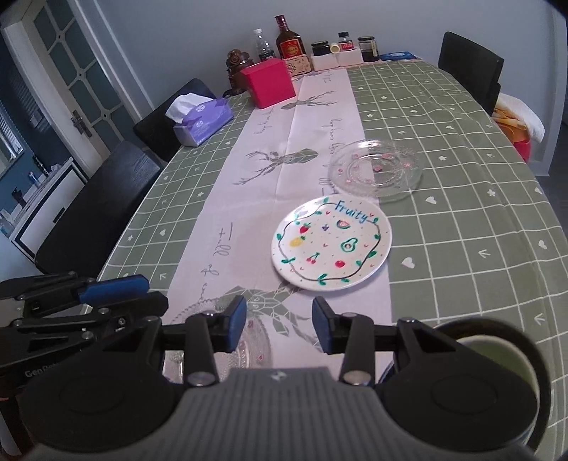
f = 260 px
is the tabletop at [462, 230] more distant from the lens than the point at [305, 226] Answer: nope
Is it more than 60cm from the camera to the point at [112, 82]? Answer: yep
Guess how far the fruit-painted plate at [332, 243] is from the lens. Answer: about 32.4cm
Tell me the distance from the camera to the point at [70, 252]. Answer: about 43.2cm
How far off is the tabletop at [462, 230] from the fruit-painted plate at [332, 243]? Answer: about 17.0cm
whats closer to the camera the point at [407, 212] or the point at [75, 104] Answer: the point at [407, 212]
Find the distance between the point at [449, 142] and the camera. Answer: about 38.2cm
For the log: distance between the point at [305, 226] and the point at [70, 252]? Answer: about 48.3cm
